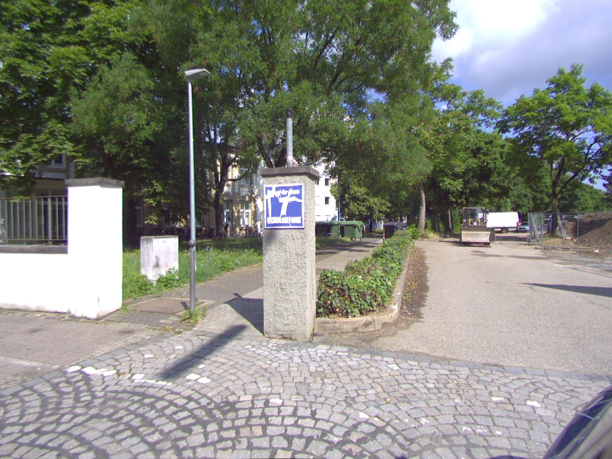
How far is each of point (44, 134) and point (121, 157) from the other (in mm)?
3957

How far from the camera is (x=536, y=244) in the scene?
23.6 m

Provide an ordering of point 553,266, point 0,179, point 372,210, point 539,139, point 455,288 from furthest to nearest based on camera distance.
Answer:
1. point 372,210
2. point 539,139
3. point 0,179
4. point 553,266
5. point 455,288

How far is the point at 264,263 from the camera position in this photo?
4544mm

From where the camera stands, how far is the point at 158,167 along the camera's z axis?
14.1 metres

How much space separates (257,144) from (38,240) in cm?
1026

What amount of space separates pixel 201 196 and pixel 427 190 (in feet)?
81.7

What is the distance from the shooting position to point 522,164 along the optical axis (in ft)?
106

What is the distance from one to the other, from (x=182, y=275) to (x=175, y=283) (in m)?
0.68

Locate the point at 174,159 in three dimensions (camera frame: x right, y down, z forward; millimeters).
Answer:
(-4623, -2352, 13014)

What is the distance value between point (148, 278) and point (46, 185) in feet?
59.4

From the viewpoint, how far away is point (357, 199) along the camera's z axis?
152ft

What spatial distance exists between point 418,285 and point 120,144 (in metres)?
12.1

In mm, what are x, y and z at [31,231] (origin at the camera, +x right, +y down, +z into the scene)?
(-4324, 33, 5750)

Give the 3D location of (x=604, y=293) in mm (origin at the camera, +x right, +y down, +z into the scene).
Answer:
(5545, 1158, 7430)

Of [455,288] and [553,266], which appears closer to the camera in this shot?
[455,288]

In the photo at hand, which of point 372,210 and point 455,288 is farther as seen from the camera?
point 372,210

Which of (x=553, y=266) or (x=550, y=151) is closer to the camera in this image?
(x=553, y=266)

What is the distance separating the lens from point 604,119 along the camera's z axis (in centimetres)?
2392

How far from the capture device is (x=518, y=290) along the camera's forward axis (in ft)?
24.9

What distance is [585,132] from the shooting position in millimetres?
26188

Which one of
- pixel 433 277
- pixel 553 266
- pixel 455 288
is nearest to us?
pixel 455 288

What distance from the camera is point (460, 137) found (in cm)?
2747
